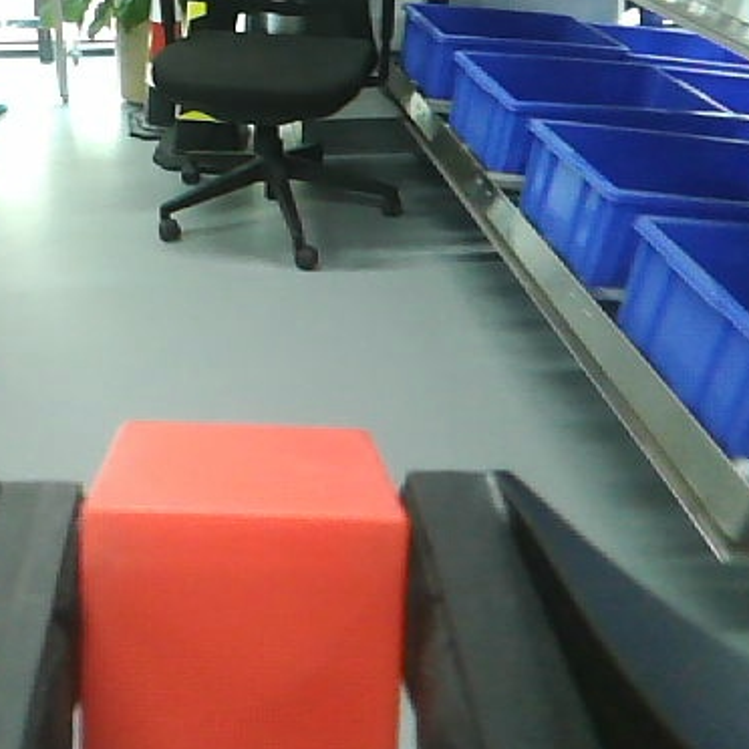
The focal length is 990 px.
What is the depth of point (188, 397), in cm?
189.2
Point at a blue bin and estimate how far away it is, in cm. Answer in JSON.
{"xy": [743, 323], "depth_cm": 113.1}
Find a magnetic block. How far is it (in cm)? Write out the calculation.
Position in the image: (242, 546)
Edges: (83, 605), (401, 605)
Apparent size = 401 - 83 = 318 px
Physical size: about 3.2 cm
Distance from the camera = focal length * physical size / apparent size = 990 * 3.2 / 318 = 10.0 cm
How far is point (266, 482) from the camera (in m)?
0.11
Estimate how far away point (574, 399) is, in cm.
185.4
